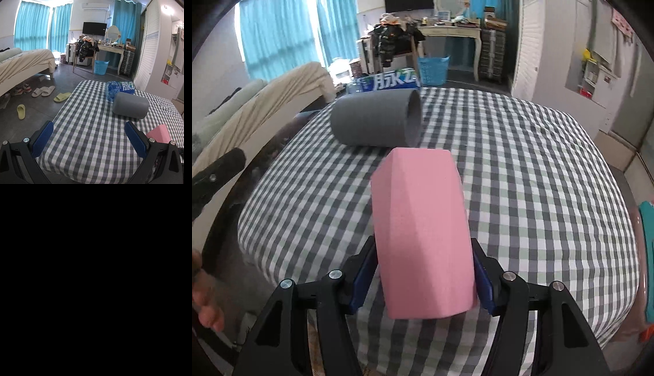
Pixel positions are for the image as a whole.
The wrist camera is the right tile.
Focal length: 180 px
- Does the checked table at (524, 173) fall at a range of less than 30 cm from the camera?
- yes
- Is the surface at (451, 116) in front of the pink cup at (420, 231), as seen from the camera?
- no
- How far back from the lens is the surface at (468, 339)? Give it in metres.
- I'd say 0.091 m.
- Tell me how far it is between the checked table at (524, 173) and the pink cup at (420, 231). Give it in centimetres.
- Approximately 15.5 cm.
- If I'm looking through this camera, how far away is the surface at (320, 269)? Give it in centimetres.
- The camera is 12.7 cm from the surface at (320, 269).
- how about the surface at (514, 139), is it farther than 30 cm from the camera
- no
